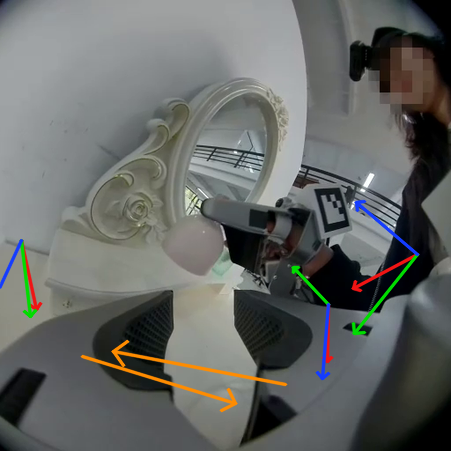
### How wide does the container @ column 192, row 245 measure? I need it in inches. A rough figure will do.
3 inches.

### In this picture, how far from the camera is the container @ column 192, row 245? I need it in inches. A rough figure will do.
6 inches.

